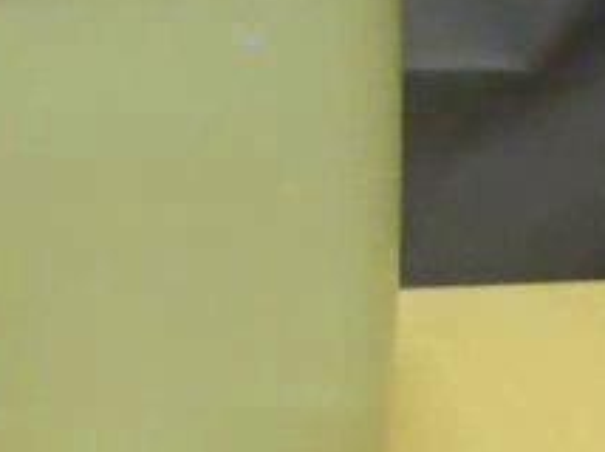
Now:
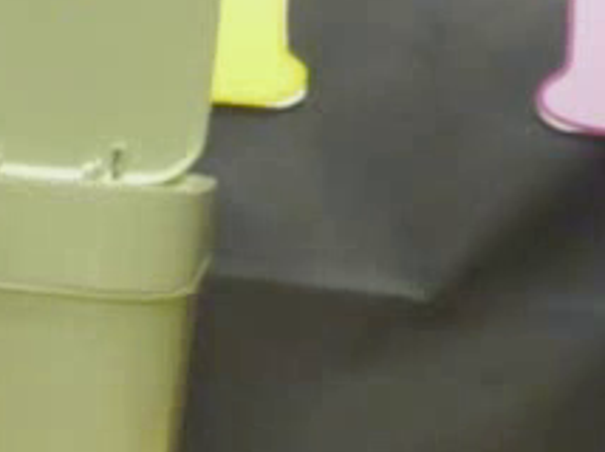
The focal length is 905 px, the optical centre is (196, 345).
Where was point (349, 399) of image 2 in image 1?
[469, 198]
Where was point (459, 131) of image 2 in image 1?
out of view
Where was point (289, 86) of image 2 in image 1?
out of view
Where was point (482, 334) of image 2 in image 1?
[591, 115]
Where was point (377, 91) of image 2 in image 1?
out of view
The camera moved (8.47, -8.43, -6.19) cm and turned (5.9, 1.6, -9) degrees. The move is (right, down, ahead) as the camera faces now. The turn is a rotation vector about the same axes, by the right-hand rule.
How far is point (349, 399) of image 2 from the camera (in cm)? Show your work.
In image 1: (469, 198)
Lens distortion: too large to triangulate
Depth ≈ 80.8 cm
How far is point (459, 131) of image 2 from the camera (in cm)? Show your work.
In image 1: out of view, so can't triangulate
Depth ≈ 74.6 cm
